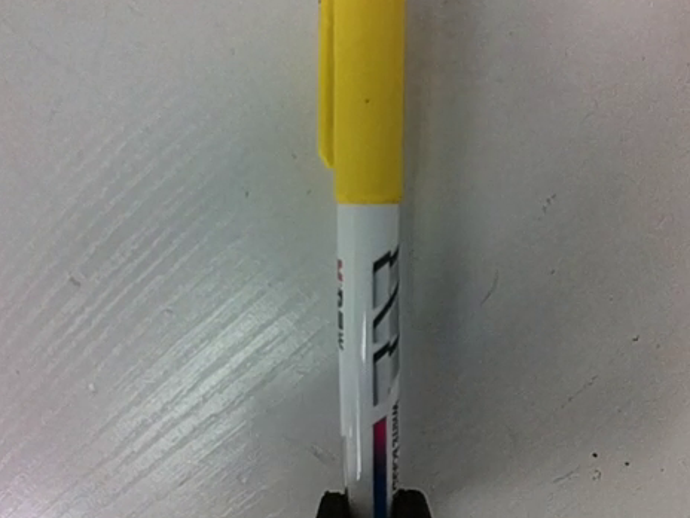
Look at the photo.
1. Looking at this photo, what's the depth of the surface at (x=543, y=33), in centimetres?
about 9.0 cm
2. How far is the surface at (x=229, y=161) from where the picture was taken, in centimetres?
about 9.5 cm
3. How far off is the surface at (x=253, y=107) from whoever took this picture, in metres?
about 0.094 m
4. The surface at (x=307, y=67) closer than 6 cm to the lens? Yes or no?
no
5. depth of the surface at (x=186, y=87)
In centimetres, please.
about 9.4 cm
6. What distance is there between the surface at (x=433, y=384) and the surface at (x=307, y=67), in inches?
about 2.6 in
